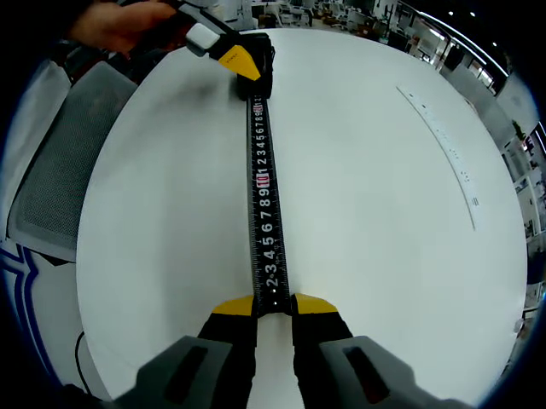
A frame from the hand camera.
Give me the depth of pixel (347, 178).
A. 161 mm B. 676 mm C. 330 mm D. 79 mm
A
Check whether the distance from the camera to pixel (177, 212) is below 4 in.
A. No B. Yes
A
